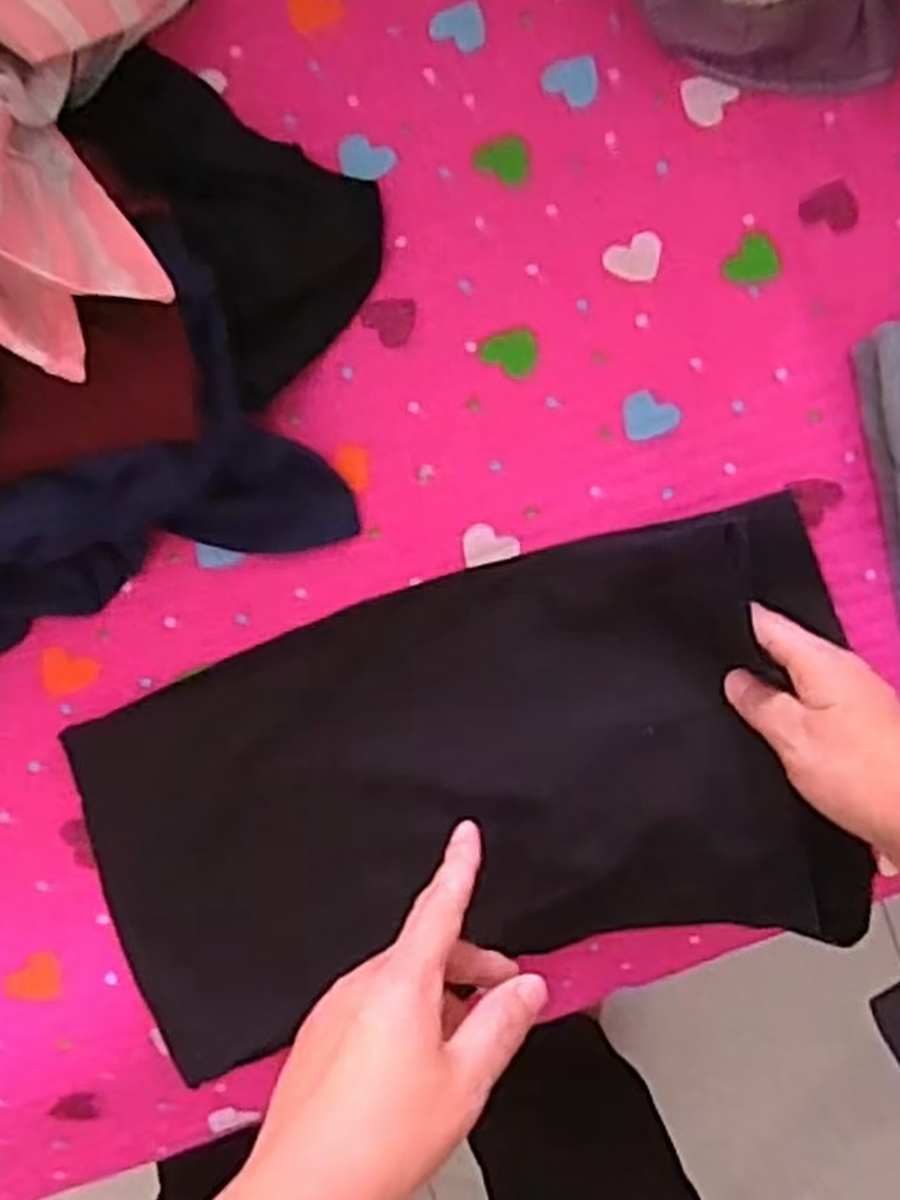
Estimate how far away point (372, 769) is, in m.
0.459
